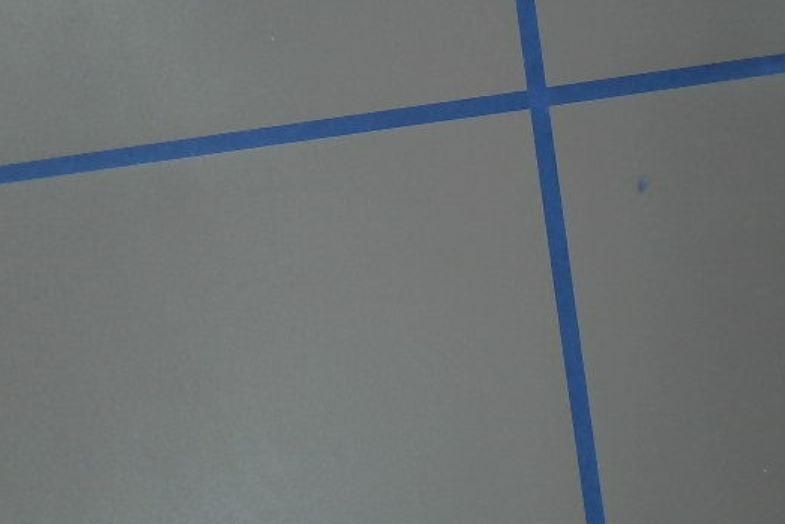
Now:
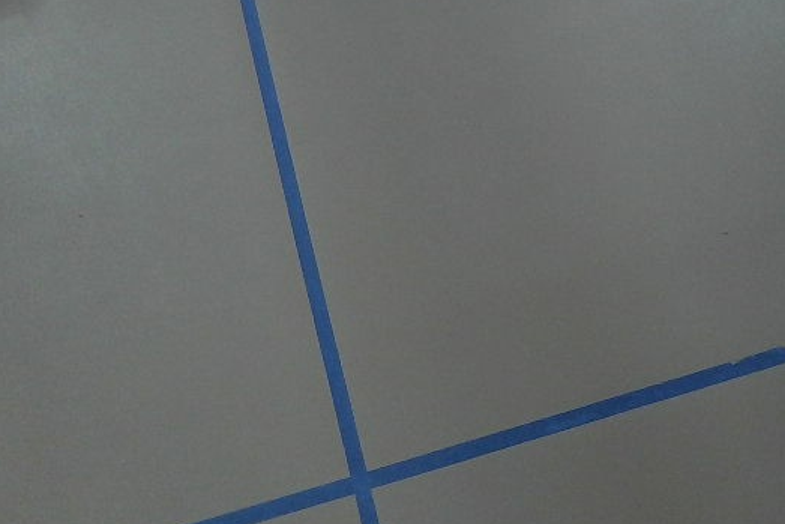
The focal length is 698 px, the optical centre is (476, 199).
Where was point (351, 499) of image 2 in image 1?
[526, 113]
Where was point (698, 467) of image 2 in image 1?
out of view
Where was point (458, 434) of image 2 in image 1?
[656, 61]
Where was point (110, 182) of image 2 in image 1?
out of view
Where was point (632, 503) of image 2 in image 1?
out of view
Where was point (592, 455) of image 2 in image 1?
out of view
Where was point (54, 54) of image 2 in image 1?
out of view
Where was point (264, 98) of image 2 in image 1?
out of view
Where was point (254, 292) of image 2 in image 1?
out of view
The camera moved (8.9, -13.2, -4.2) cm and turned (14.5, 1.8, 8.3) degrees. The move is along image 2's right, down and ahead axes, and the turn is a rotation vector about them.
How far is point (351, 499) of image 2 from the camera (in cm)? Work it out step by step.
Match in image 1: (526, 113)
Lens distortion: small
Without the rotation = (526, 113) rotated by (-14.5, -1.8, -8.3) degrees = (504, 285)
Shift in y = 285 − 499 = -214 px
Pixels from centre = 285 − 199 = 86 px
Depth = (focal length × move down − pixels from centre × move ahead) ÷ shift = (698 × (-13.2) − 86 × (-4.2)) ÷ (-214) = (-9213.6 − (-361.2)) ÷ (-214) = -8852.4 ÷ (-214) = 41.4 cm
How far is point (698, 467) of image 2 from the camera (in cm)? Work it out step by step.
Match in image 1: out of view, so can't triangulate
Depth by eye ≈ 41.1 cm
